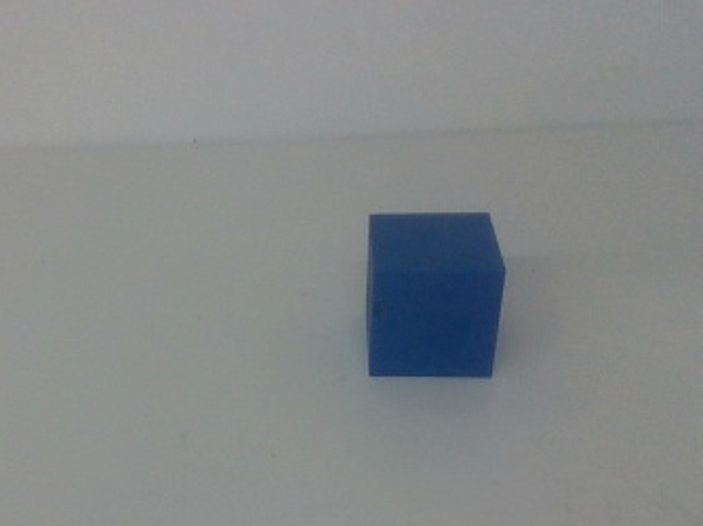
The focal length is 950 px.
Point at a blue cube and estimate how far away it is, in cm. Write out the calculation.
Position in the image: (434, 259)
Opposite edges: (435, 215), (435, 375)
Apparent size = 375 − 215 = 160 px
True size ≈ 6.4 cm
Depth = focal length × true size / apparent size = 950 × 6.4 / 160 = 38.0 cm
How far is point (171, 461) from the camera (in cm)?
34.3
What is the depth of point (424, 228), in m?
0.378
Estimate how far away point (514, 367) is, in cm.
38.5
